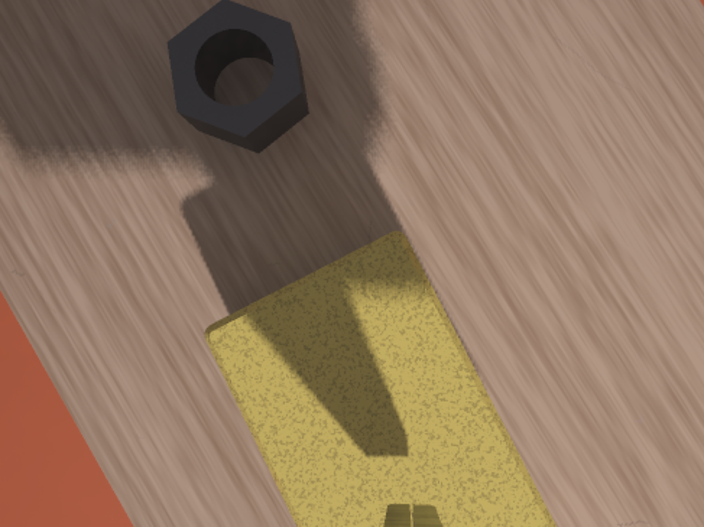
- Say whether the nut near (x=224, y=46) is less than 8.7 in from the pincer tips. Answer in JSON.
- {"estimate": true}
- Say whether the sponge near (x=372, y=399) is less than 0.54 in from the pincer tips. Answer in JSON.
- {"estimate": false}
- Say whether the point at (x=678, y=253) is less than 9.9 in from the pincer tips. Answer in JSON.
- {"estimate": true}
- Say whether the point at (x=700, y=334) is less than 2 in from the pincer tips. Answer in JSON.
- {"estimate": false}
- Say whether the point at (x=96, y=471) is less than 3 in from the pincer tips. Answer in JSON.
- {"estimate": false}
